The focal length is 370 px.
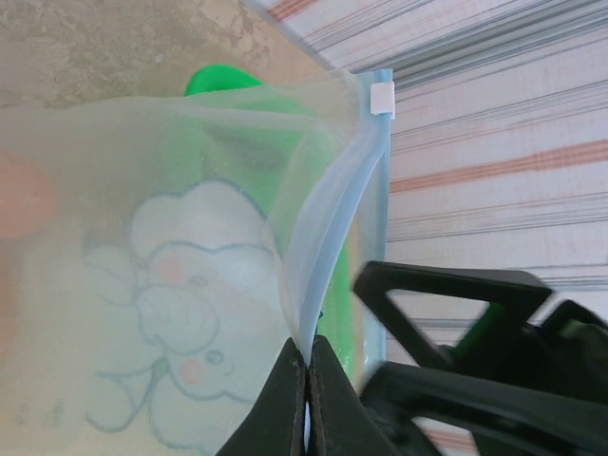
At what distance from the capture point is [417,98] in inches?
31.70

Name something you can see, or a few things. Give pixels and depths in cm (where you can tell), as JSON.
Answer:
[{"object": "light blue zipper", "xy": [328, 214]}, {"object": "zip-top bag", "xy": [172, 275], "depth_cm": 34.2}]

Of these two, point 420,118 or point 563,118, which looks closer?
point 563,118

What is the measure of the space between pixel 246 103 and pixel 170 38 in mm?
152

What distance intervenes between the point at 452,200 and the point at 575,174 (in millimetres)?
209

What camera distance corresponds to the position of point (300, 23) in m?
0.667

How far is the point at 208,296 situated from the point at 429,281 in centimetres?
24.1

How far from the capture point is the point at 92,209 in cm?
32.0

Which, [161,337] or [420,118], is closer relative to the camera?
[161,337]

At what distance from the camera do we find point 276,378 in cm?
7.2

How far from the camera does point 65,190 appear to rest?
12.08 inches

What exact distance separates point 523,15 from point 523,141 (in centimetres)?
22.6

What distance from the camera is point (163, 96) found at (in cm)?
40.6

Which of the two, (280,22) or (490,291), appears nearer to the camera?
(490,291)

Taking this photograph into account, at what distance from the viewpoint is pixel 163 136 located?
360mm

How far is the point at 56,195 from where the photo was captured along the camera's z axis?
11.85 inches

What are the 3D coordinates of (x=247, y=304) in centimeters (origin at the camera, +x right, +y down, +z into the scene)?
(-4.9, 7.3, 34.3)

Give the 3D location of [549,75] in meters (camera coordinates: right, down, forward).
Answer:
(0.459, -0.276, 0.673)
